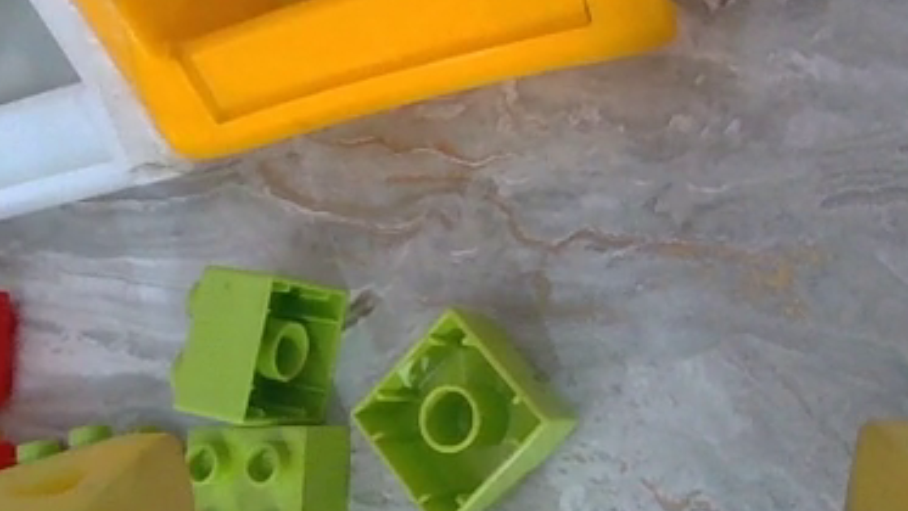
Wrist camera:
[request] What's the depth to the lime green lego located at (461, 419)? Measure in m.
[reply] 0.201 meters
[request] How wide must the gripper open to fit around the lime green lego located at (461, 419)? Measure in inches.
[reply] 1.3 inches
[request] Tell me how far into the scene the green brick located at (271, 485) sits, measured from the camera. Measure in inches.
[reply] 7.8 inches
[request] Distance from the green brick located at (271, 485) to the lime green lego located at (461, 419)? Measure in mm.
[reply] 42 millimeters
